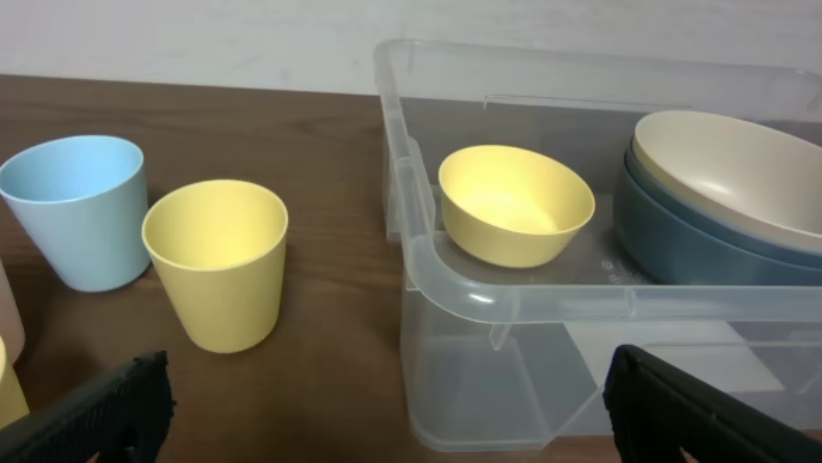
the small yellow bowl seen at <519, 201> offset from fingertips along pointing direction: 29.6 cm
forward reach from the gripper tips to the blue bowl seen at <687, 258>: 19.1 cm
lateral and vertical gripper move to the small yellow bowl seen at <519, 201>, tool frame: 12.4 cm right, 9.9 cm down
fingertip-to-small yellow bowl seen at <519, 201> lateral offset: 12.4 cm right
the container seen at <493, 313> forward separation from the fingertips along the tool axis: 5.4 cm
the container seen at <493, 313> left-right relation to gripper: right
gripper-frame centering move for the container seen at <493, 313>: 4.0 cm right, 2.8 cm down
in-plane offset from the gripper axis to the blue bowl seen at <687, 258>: 20.9 cm right, 9.1 cm down
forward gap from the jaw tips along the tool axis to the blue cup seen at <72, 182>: 21.5 cm
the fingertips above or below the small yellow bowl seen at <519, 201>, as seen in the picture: below
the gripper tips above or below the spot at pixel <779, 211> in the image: below
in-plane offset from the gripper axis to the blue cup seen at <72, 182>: 21.0 cm left, 4.7 cm down
